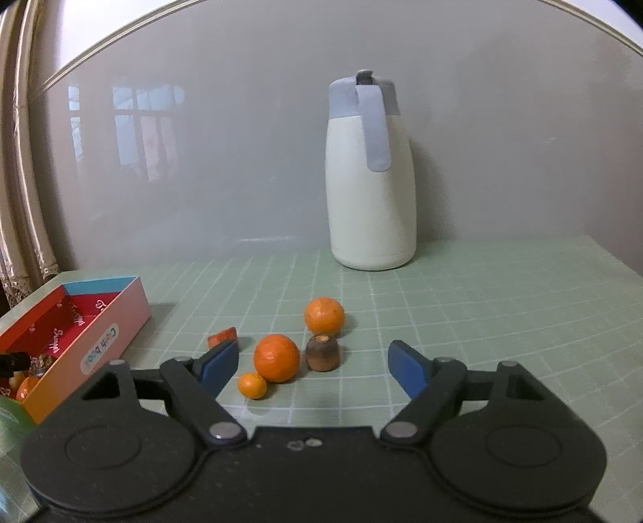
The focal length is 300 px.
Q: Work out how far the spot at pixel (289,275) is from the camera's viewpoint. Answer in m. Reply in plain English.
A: About 0.418 metres.
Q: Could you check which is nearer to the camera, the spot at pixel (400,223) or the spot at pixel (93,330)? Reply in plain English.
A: The nearer one is the spot at pixel (93,330).
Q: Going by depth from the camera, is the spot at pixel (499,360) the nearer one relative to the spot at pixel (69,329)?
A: yes
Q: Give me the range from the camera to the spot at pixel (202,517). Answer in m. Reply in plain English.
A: Its depth is about 0.033 metres.
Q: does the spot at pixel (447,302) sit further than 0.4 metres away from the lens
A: no
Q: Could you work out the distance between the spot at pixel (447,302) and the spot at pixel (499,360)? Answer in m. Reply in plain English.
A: Straight line: 0.105 metres.
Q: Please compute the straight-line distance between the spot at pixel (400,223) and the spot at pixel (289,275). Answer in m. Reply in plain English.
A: Around 0.166 metres, point to point.
